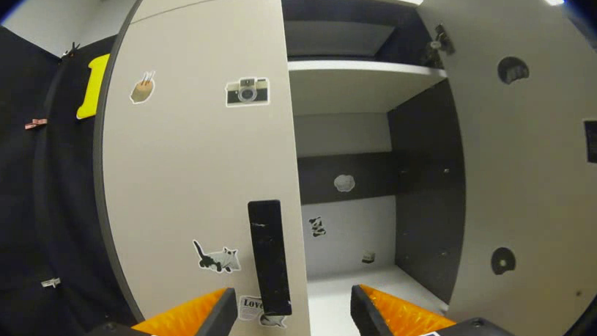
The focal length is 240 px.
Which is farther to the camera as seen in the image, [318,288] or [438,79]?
[318,288]

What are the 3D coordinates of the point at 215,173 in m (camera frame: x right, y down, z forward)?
(-0.090, 0.006, 0.243)

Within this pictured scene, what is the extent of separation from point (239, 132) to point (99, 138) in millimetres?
202

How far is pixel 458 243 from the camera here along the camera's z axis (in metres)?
0.293

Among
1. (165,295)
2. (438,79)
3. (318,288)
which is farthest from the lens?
(318,288)

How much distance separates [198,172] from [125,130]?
0.124 meters

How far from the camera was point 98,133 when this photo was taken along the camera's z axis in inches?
8.96

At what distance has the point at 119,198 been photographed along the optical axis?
0.757ft

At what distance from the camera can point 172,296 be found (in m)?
0.233

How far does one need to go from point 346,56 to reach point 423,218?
48.5cm

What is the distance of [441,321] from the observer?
7.6 cm

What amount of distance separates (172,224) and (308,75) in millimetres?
288

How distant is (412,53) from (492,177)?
291mm

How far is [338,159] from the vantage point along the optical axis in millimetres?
559

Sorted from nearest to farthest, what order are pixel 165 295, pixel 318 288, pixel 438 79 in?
1. pixel 165 295
2. pixel 438 79
3. pixel 318 288

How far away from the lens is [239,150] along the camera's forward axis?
24.6 centimetres

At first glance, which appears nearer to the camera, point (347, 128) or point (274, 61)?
point (274, 61)

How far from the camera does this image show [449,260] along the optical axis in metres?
0.315

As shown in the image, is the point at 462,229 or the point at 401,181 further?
the point at 401,181

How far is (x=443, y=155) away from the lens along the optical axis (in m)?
0.338

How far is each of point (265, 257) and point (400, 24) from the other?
0.512m

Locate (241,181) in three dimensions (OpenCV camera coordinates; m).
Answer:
(-0.061, 0.016, 0.245)

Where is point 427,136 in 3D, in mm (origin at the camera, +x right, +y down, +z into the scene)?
(239, -68, 385)
